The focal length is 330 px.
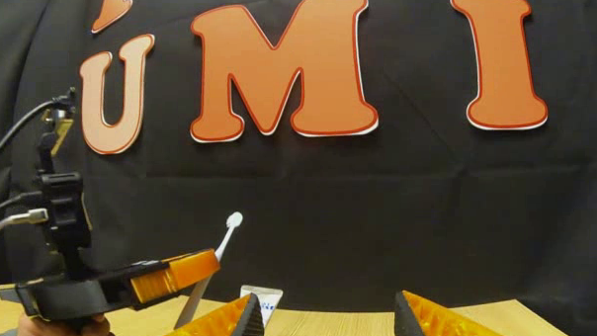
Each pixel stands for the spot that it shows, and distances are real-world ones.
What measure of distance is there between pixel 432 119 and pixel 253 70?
34.0cm

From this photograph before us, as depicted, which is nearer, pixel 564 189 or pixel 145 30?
pixel 564 189

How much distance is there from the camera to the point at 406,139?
52.3 cm

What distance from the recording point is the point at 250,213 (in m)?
0.605

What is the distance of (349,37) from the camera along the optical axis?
1.771 ft

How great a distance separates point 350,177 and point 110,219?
1.971ft

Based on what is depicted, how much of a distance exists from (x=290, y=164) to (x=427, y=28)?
0.376 m

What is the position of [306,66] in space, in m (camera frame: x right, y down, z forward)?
(0.014, -0.208, 0.564)

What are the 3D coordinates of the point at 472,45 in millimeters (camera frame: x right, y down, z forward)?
(302, -249, 479)

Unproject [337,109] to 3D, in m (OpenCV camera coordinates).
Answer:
(0.067, -0.116, 0.552)

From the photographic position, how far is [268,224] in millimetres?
597

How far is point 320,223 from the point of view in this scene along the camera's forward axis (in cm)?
57.0

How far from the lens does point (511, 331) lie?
34.6 centimetres

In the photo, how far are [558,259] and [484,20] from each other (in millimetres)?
524

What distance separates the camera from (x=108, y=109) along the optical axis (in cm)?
72.0

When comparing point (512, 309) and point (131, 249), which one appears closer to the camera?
point (512, 309)

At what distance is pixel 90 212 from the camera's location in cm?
71.3

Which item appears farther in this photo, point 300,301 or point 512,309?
point 300,301

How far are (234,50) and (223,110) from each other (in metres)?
0.138

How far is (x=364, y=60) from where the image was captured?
53.6cm

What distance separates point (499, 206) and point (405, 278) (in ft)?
0.728
